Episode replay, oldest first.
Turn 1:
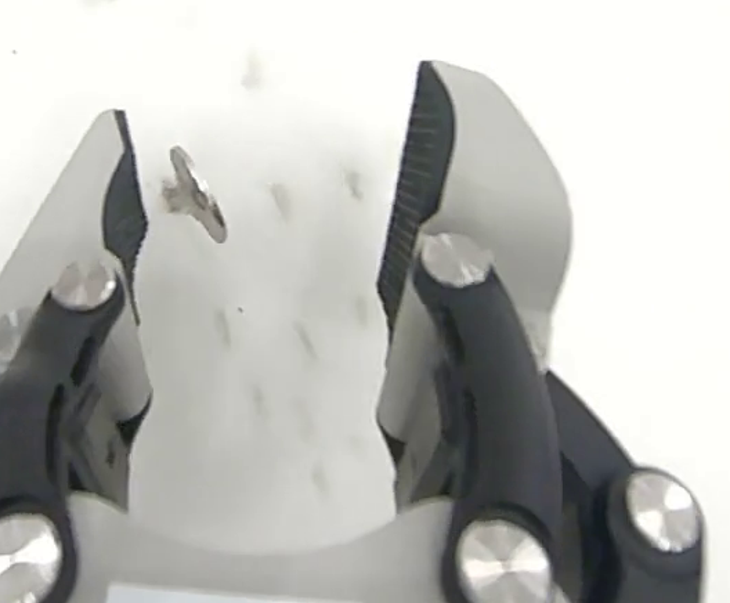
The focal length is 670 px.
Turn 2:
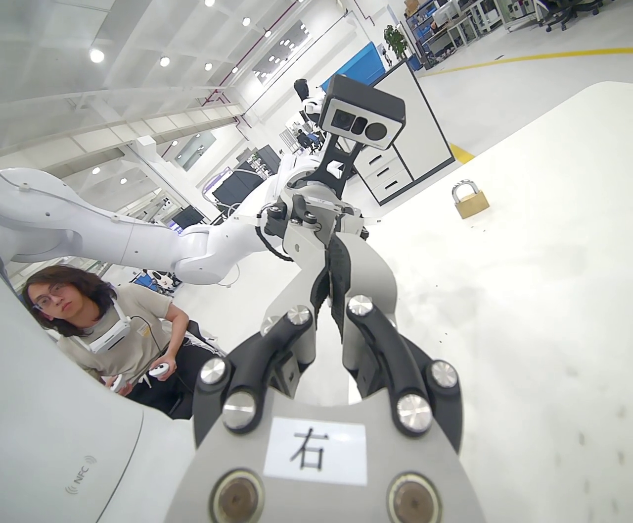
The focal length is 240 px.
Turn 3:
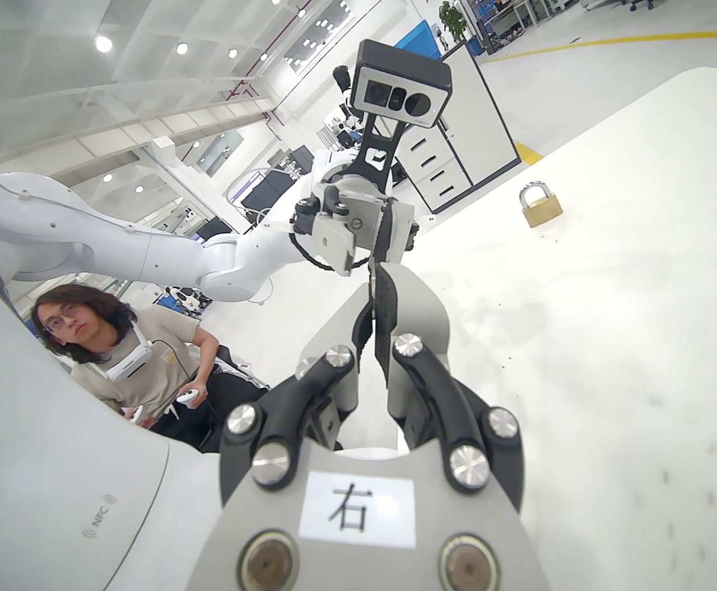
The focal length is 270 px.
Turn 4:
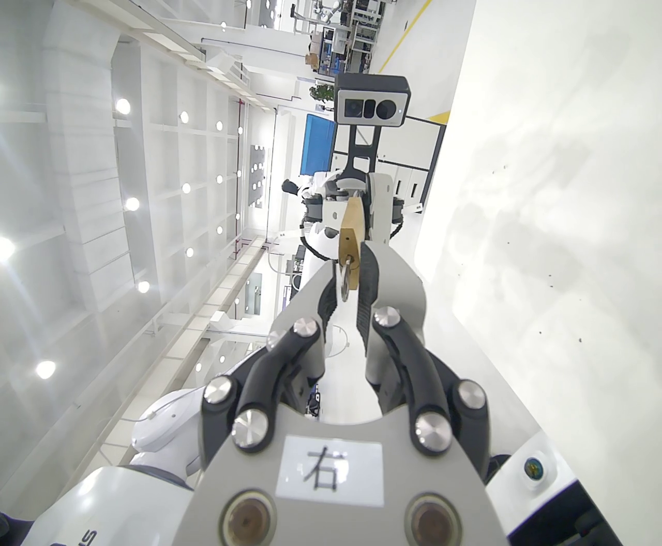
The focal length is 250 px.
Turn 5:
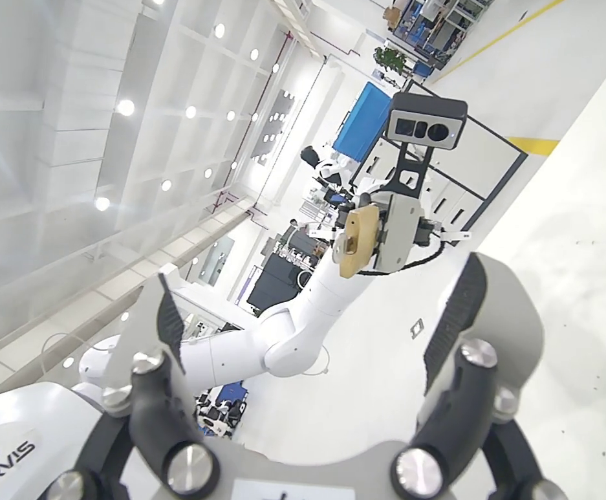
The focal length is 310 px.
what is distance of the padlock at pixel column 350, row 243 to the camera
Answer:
206mm
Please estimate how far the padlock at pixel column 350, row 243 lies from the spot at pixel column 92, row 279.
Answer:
5494mm
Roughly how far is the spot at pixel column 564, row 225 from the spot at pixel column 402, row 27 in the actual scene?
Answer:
5857mm
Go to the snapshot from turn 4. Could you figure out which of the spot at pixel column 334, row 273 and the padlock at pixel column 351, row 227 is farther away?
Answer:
The padlock at pixel column 351, row 227
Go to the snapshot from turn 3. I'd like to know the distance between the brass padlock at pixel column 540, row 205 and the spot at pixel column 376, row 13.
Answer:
6541mm
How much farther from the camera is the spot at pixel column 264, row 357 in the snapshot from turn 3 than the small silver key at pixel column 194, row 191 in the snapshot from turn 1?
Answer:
2230mm
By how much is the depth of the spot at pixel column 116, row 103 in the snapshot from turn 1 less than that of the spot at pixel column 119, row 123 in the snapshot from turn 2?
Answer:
3891mm
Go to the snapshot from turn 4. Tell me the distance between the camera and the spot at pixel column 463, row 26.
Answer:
1790mm
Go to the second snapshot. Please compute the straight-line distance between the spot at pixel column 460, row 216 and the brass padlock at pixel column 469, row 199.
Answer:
36mm
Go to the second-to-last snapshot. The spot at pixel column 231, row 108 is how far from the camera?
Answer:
5863mm
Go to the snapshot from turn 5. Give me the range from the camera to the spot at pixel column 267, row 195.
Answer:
6180mm
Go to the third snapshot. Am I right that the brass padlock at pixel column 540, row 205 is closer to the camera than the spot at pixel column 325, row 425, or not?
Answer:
No
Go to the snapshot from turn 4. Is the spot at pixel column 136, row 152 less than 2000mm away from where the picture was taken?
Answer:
No
